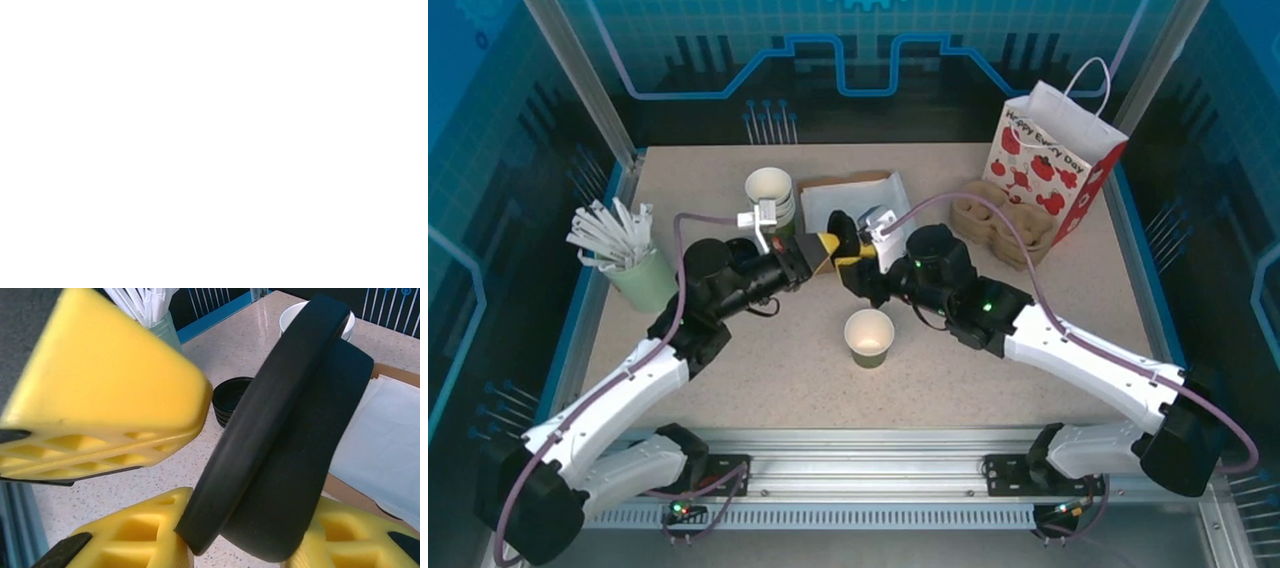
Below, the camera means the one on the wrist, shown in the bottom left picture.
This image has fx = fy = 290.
Before approaching the black lid located at (290, 430), how far must I move horizontally and vertically to be lined up?
Answer:
Needs 11 mm right and 40 mm up to point at the black lid located at (290, 430).
how far away is the black lid located at (290, 430) from the camera in this shot
Answer:
About 59 mm from the camera.
